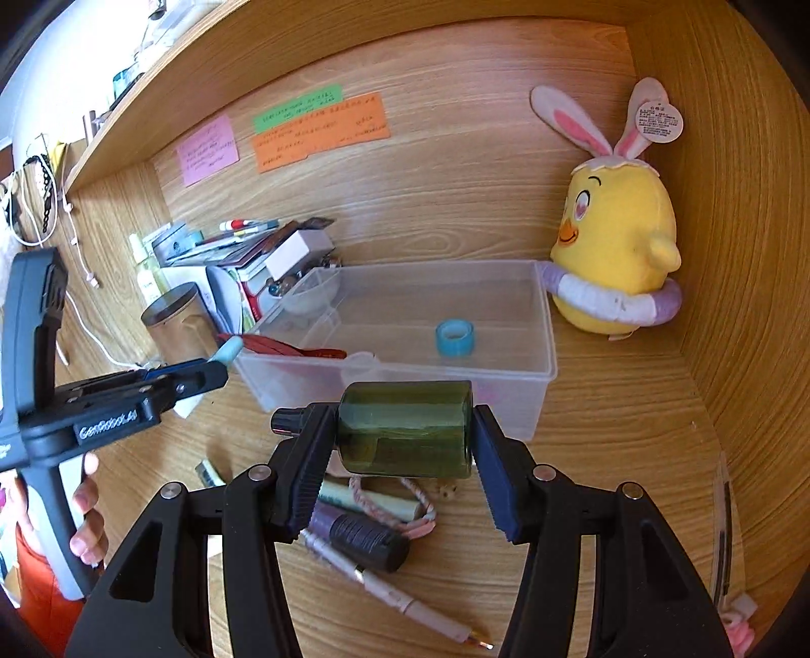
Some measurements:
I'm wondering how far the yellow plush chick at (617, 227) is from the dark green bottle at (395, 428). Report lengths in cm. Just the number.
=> 23.2
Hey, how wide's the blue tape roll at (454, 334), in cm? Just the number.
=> 3.7
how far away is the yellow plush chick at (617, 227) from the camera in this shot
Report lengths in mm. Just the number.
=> 196
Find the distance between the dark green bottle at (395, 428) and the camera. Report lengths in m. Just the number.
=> 0.105
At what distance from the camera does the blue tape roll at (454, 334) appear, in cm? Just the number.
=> 30.9
